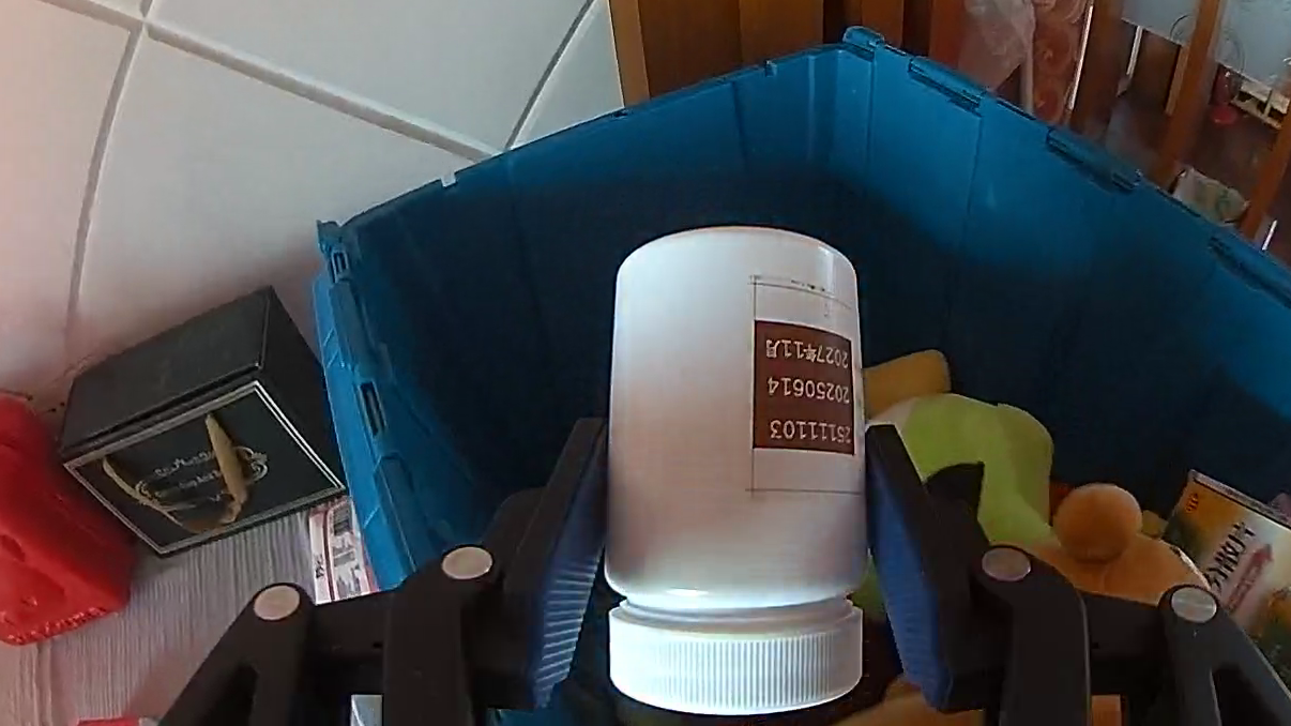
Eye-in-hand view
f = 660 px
Would a ruler show the white bottle @ (x=733, y=425) as wider than 2.3 cm?
(1) No
(2) Yes
-> 2
Range to the black gift box @ (x=198, y=425)?
(1) 159.7 cm
(2) 19.1 cm
(3) 38.8 cm
(4) 78.7 cm
-> 3
Please identify which of the blue bin @ (x=947, y=211) and the white bottle @ (x=733, y=425) is nearest the camera.
(1) the white bottle
(2) the blue bin
-> 1
